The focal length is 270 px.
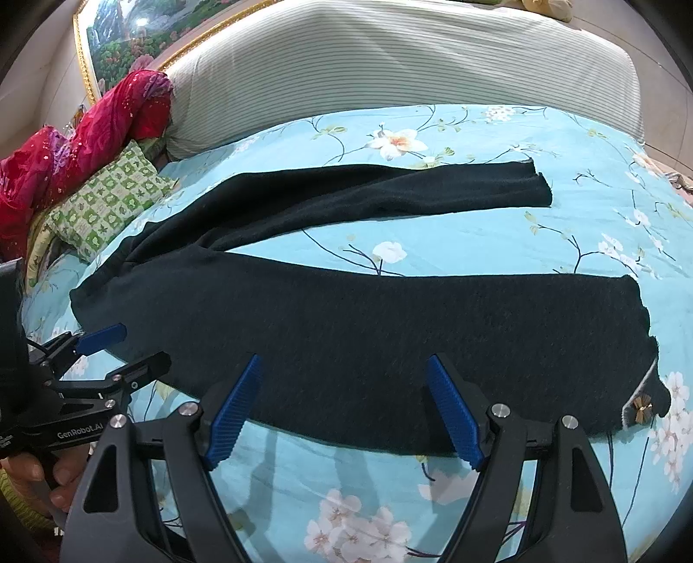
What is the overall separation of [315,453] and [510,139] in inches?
19.91

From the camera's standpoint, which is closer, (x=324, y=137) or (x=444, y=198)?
(x=444, y=198)

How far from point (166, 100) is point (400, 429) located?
0.931 m

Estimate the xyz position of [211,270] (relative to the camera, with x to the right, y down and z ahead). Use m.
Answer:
(-0.145, -0.015, 0.266)

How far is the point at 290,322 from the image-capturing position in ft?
0.643

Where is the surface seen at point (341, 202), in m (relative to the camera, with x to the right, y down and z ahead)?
(-0.004, -0.094, 0.297)

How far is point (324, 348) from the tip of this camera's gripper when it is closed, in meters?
0.047

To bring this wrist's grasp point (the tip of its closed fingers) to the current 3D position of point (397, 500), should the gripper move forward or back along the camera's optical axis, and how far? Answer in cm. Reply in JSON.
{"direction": "back", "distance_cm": 3.4}

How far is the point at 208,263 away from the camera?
275 millimetres

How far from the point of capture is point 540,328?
125 mm

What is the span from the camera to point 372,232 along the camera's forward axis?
0.858 feet

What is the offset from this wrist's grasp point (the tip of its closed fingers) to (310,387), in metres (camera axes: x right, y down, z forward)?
(-0.023, 0.027, 0.028)

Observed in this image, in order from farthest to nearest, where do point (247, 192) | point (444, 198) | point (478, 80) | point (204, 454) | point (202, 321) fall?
point (478, 80) > point (247, 192) > point (444, 198) > point (202, 321) > point (204, 454)

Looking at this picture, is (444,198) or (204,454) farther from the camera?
(444,198)

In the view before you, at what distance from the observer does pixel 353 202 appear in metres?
0.289

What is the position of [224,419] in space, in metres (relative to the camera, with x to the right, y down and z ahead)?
(-0.039, 0.043, 0.072)

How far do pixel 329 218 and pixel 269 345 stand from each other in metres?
0.161

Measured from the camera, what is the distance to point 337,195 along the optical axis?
0.312 metres

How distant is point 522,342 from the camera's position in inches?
4.93

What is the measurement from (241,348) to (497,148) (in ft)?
1.452

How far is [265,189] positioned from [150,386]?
0.262 metres

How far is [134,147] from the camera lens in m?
0.536

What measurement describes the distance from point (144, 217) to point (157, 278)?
0.360 meters

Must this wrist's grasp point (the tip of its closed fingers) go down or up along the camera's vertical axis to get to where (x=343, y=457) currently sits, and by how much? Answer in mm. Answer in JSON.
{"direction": "down", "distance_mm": 56}

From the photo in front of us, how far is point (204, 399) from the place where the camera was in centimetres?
7.8

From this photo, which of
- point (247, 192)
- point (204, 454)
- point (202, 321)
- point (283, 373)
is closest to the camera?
point (204, 454)

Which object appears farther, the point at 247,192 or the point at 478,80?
the point at 478,80
